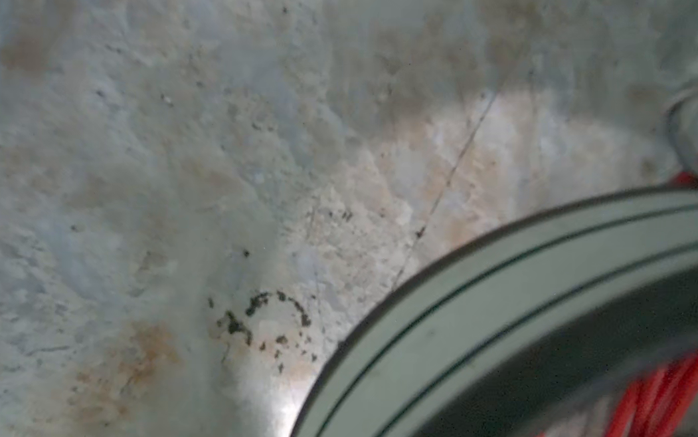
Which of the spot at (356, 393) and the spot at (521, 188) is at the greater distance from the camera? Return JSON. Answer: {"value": "spot at (521, 188)"}
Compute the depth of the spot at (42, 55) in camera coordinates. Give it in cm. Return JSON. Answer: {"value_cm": 8.1}
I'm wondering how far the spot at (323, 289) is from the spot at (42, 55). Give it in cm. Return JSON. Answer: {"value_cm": 7.0}
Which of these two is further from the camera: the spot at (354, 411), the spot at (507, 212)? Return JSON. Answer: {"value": "spot at (507, 212)"}
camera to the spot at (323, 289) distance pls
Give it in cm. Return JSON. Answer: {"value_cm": 10.4}
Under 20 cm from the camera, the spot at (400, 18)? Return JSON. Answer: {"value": true}
